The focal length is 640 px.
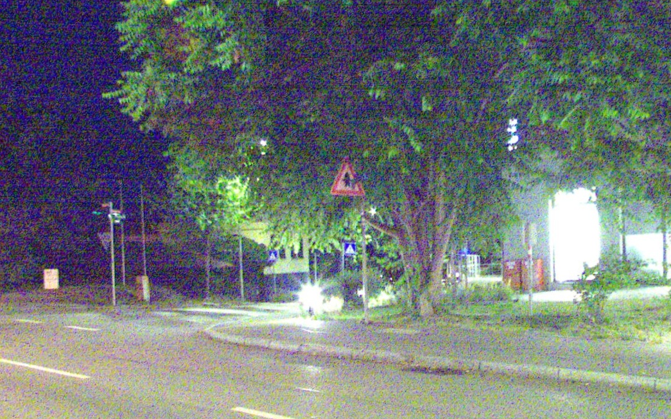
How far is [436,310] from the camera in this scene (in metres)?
12.8

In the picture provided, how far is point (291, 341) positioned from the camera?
10.7m

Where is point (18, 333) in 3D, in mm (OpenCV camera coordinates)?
(-7234, 2788, 15020)

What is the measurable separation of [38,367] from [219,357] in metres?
2.55

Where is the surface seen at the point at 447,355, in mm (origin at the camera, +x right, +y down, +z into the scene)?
(1552, 1966, 8646)

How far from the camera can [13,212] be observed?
29619mm

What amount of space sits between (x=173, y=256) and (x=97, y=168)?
8080 mm

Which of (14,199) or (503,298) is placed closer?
(503,298)

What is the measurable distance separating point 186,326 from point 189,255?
22.7m

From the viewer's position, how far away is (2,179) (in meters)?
32.9

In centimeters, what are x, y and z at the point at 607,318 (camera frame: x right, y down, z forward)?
(501, 195, 1138)

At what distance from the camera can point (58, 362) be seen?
382 inches

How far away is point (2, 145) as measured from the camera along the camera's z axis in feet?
101

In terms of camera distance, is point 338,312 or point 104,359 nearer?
point 104,359

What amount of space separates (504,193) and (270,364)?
15.6ft

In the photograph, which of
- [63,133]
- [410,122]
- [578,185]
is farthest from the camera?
[63,133]

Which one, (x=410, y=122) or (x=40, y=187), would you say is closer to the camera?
(x=410, y=122)

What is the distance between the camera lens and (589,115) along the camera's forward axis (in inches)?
332

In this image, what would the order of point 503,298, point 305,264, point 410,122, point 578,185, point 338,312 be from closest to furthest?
point 410,122
point 578,185
point 338,312
point 503,298
point 305,264

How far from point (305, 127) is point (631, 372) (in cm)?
731

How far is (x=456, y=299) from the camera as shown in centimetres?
1688

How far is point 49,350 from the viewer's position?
11.4m

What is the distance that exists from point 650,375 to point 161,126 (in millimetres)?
8580
